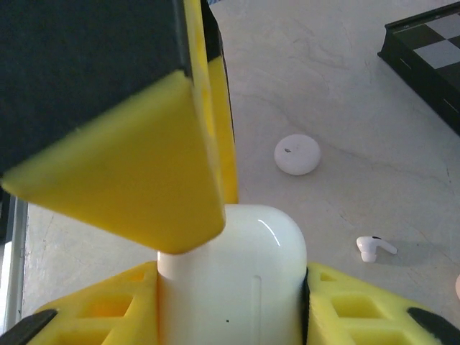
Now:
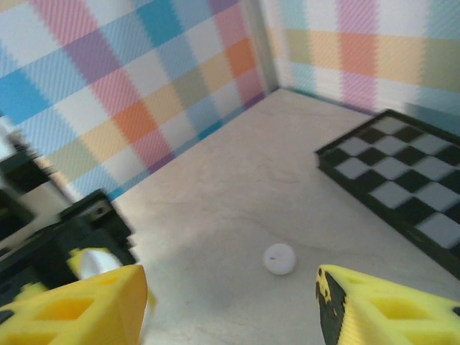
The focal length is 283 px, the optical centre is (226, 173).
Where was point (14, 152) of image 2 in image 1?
moved
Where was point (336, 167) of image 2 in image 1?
[415, 51]
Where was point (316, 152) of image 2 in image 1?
[389, 27]
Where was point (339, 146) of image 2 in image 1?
[427, 24]
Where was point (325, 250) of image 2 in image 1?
[362, 157]
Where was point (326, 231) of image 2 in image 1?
[370, 135]
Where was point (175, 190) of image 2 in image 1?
hidden
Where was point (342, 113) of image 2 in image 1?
out of view
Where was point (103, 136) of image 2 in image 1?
out of view
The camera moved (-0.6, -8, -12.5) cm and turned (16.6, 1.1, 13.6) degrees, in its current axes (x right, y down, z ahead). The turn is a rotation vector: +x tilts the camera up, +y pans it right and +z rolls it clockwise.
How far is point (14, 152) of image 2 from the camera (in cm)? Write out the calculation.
In image 1: it moved, so can't triangulate
Estimated depth: about 14.6 cm
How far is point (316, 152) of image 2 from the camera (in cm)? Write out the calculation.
In image 1: (389, 27)
Lens distortion: small
Without the rotation = (389, 27) rotated by (-16.6, -1.1, -13.6) degrees = (339, 91)
Disparity in y = 91 - 152 = -61 px
Pixels from centre = 91 - 173 = -82 px
Depth = (focal length * move down - pixels from centre * move ahead) / disparity = (283 * (-8) - (-82) * (-12.5)) / (-61) = (-2264 - 1025) / (-61) = -3289 / (-61) = 53.9 cm
